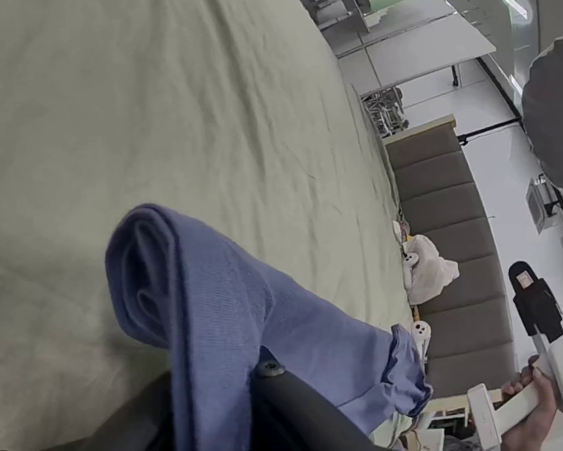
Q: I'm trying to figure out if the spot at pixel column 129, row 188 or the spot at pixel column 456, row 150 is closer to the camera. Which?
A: spot at pixel column 129, row 188
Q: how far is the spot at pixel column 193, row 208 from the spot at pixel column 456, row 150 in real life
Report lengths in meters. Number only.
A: 1.413
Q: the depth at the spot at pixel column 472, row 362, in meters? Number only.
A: 0.946
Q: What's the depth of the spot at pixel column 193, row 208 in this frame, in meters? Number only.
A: 0.176
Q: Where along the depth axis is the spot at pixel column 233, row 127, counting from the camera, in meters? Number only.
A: 0.245
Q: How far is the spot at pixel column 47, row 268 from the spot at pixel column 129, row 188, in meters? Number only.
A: 0.056
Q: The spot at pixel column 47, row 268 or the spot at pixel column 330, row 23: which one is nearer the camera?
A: spot at pixel column 47, row 268
